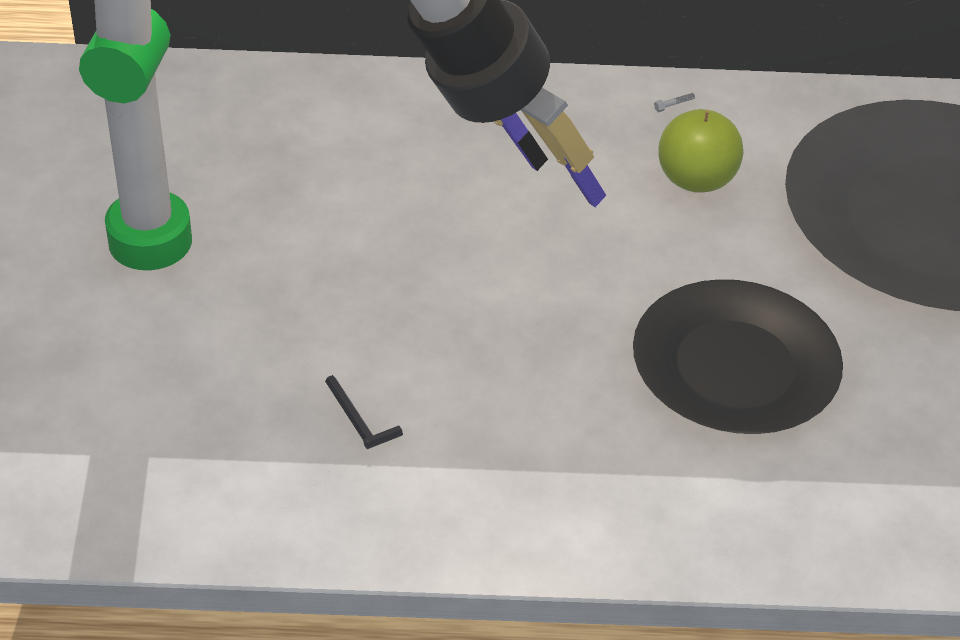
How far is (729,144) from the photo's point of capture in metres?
1.503

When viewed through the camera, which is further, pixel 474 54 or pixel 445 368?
pixel 445 368

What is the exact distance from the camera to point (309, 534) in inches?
50.33

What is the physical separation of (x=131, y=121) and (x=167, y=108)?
24.5cm

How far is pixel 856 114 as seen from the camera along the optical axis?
1595mm

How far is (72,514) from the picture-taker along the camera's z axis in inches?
50.50

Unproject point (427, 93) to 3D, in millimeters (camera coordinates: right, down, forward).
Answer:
(-48, -205, 1624)

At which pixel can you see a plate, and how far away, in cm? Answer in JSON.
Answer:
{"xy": [738, 356], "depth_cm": 140.8}

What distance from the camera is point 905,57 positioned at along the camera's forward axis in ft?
6.688

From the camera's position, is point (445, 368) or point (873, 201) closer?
point (445, 368)

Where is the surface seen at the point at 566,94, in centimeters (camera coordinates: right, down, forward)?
(7.9, -20.5, 163.1)

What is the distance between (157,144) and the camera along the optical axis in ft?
4.547

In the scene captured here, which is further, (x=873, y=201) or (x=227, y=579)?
(x=873, y=201)

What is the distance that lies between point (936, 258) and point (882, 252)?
0.045 meters

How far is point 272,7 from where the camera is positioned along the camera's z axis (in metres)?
2.003

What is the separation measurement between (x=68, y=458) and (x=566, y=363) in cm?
38.6

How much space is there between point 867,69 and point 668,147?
62.6cm

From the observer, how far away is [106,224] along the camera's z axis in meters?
1.445
